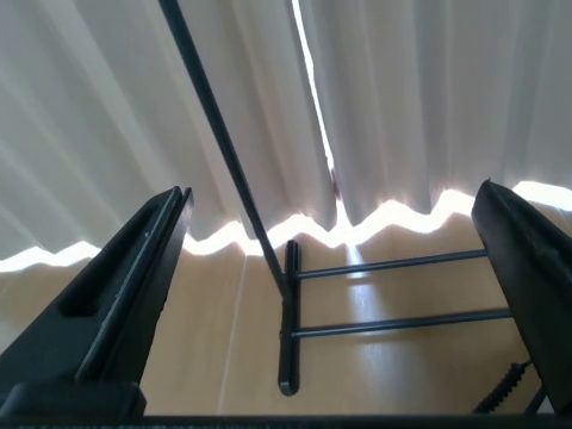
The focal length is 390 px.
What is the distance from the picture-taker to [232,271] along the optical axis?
114.2 cm

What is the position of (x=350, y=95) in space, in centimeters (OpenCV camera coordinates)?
(14.6, -26.4, 86.8)

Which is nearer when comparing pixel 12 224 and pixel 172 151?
pixel 172 151

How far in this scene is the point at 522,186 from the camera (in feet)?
3.332

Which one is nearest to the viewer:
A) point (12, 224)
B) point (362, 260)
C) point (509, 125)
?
point (509, 125)

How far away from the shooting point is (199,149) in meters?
1.032

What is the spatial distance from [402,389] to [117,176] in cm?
90.2

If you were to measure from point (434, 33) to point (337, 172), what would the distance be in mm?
380

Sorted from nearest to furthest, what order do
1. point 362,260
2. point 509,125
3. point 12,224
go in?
point 509,125 < point 362,260 < point 12,224

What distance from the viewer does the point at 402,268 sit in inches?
38.85

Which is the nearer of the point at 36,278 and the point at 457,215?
the point at 457,215

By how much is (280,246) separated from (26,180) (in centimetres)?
73.4

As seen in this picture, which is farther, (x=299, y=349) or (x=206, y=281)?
(x=206, y=281)

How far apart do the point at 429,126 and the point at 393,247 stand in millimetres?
331

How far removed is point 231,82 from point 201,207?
416mm

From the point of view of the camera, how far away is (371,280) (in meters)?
0.990

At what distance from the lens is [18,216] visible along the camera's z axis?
1241 mm

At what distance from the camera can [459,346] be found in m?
0.822

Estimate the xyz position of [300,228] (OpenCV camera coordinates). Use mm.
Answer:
(46, 41, 1160)

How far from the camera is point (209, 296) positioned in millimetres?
1107

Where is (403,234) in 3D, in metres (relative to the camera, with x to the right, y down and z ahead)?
(0.325, 0.055, 1.065)

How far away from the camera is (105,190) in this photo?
44.27 inches

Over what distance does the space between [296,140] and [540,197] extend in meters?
0.669
